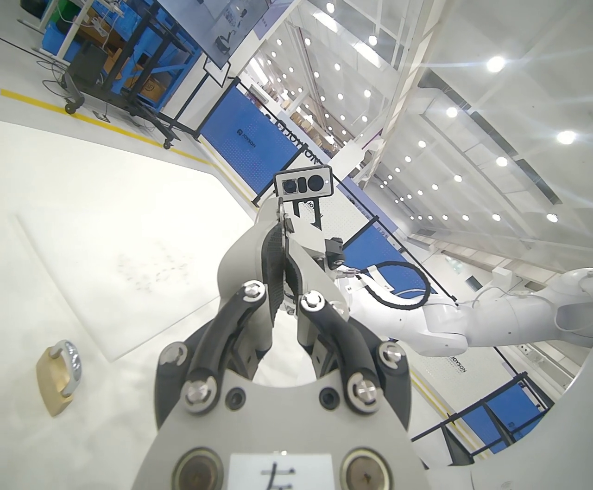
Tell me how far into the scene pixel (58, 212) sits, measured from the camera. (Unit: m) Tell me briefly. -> In camera coordinates, pixel (58, 212) has a depth of 0.26 metres.
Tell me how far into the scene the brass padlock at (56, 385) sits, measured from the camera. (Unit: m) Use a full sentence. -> In camera coordinates, the brass padlock at (56, 385) has a depth of 0.15 metres.
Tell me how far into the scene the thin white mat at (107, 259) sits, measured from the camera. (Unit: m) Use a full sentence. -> In camera coordinates, the thin white mat at (107, 259) has a depth of 0.28 metres.
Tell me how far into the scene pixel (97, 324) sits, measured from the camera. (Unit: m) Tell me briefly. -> In camera coordinates, pixel (97, 324) has a depth of 0.22 metres.
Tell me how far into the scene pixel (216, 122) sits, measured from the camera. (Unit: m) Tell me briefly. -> In camera coordinates, pixel (216, 122) has a depth of 3.43 metres.
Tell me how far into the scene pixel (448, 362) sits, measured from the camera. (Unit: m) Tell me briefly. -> In camera coordinates, pixel (448, 362) has a depth of 3.23 metres.
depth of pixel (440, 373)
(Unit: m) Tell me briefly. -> By my estimate, pixel (440, 373) is 3.31 metres from the camera.
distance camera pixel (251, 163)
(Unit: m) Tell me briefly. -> The distance between the lens and pixel (251, 163) is 3.40 metres.
